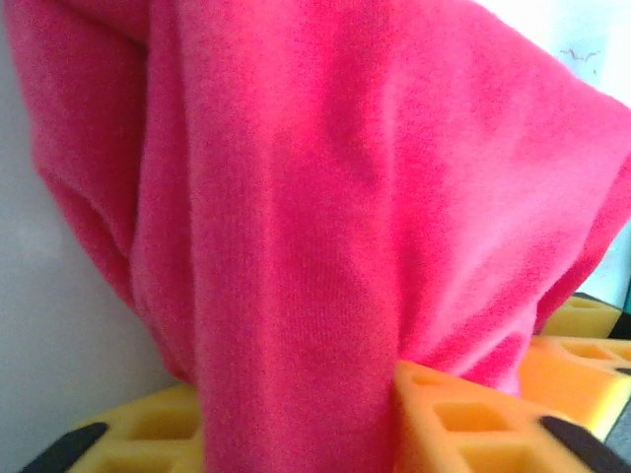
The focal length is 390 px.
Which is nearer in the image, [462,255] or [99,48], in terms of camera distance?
[99,48]

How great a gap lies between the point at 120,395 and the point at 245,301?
36 millimetres

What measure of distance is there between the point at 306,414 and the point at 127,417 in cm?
3.1

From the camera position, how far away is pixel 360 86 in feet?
0.231

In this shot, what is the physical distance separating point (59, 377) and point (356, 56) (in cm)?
7.7

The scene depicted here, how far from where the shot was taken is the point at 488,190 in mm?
91

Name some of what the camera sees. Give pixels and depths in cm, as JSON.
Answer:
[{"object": "pink cloth", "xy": [325, 217], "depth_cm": 6.8}]

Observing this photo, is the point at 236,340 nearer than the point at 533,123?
Yes

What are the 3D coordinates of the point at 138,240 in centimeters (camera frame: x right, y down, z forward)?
(-3.0, 0.1, 6.5)

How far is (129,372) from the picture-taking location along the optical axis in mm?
74

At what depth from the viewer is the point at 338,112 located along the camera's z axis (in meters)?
0.070

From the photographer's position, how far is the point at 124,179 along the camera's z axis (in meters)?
0.067

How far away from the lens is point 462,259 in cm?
8.8

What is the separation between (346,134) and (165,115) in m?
0.031

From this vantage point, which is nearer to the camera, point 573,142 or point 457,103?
point 457,103

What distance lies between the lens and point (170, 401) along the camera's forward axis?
2.83 inches

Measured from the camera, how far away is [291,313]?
0.216 feet

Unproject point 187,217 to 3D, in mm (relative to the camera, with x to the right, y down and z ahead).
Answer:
(-21, -3, 65)
